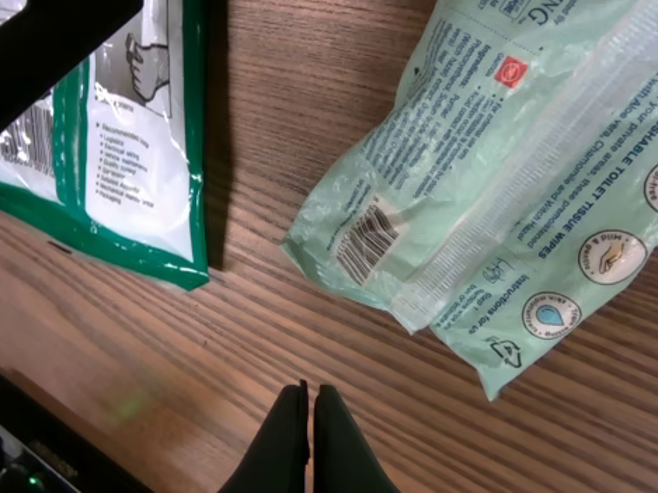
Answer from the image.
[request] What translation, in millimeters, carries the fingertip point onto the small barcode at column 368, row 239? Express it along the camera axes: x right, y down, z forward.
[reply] (17, -35, 34)
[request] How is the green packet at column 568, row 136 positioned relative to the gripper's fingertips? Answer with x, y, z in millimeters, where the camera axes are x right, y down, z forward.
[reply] (56, -57, 2)
